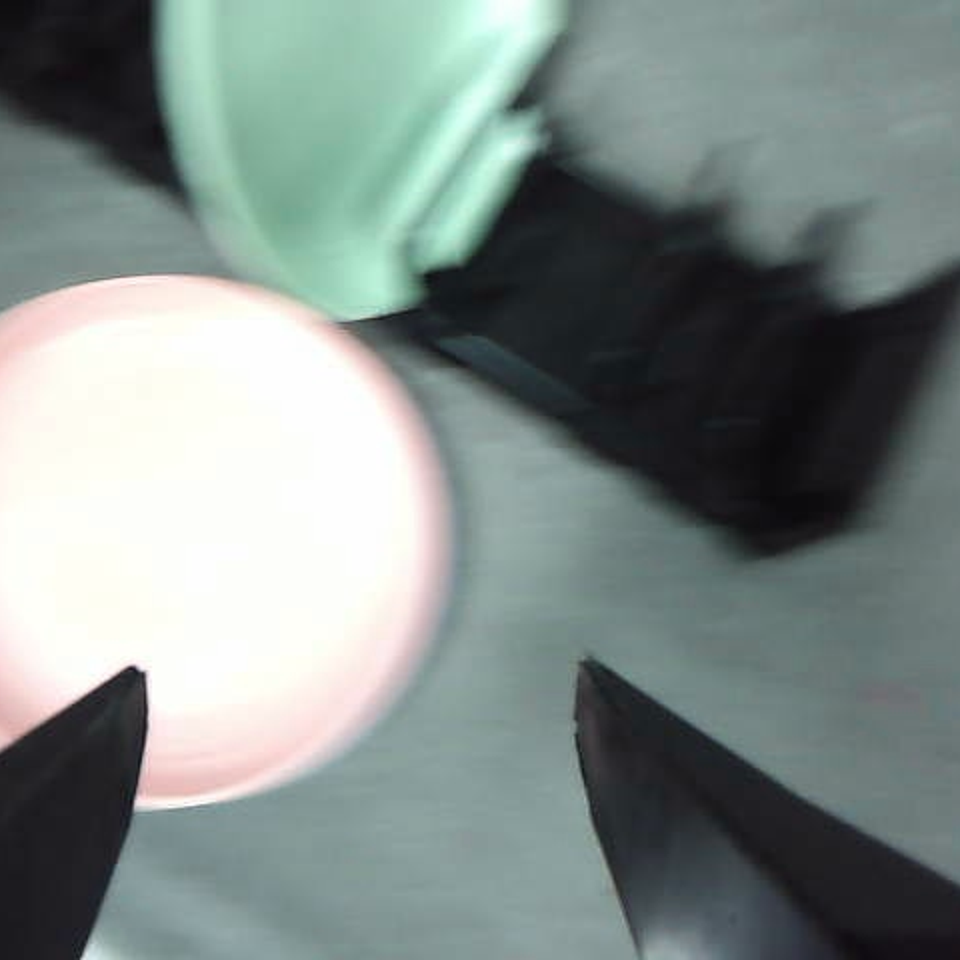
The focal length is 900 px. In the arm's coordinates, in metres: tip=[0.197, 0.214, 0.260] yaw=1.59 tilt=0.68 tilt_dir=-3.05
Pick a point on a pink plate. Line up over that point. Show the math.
Pink plate: at (155, 529)
Spot straight below the gripper: (390, 736)
Gap right in the picture ~ -0.096 m
Gap up in the picture ~ 0.081 m
Picture right, in the arm's axes = (cos(yaw), sin(yaw)) = (cos(1.59), sin(1.59)) = (-0.019, 1.000)
Picture up, in the arm's axes = (-sin(yaw), cos(yaw)) = (-1.000, -0.019)
Move = gap right * picture right + gap up * picture up = -0.096 * (-0.019, 1.000) + 0.081 * (-1.000, -0.019) = (-0.079, -0.098) m
Goal = tip + move = (0.197, 0.214) + (-0.079, -0.098) = (0.118, 0.116) m
Length of the move = sqrt((-0.079)**2 + (-0.098)**2) = 0.126 m
Lined up before the move (within 0.02 m)? 0.126 >= 0.02, so no
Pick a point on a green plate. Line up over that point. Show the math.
Green plate: at (345, 141)
Spot straight below the gripper: (390, 736)
Gap right in the picture ~ -0.016 m
Gap up in the picture ~ 0.216 m
Picture right, in the arm's axes = (cos(yaw), sin(yaw)) = (cos(1.59), sin(1.59)) = (-0.019, 1.000)
Picture up, in the arm's axes = (-sin(yaw), cos(yaw)) = (-1.000, -0.019)
Move = gap right * picture right + gap up * picture up = -0.016 * (-0.019, 1.000) + 0.216 * (-1.000, -0.019) = (-0.216, -0.020) m
Goal = tip + move = (0.197, 0.214) + (-0.216, -0.020) = (-0.019, 0.194) m
Length of the move = sqrt((-0.216)**2 + (-0.020)**2) = 0.217 m
Lined up before the move (within 0.02 m)? 0.217 >= 0.02, so no
